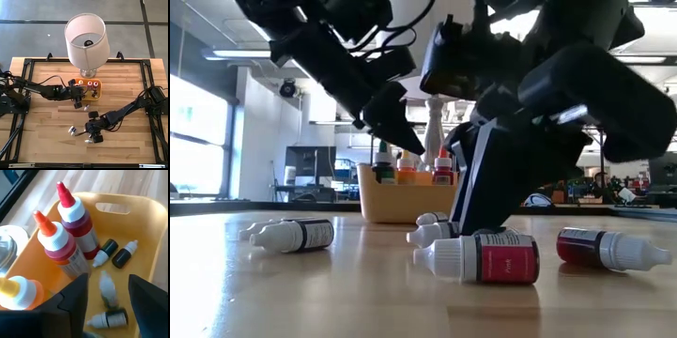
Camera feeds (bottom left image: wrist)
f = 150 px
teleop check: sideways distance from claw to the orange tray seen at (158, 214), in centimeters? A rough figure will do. right by 6 cm
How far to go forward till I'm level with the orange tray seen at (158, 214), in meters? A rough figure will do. 0.08 m
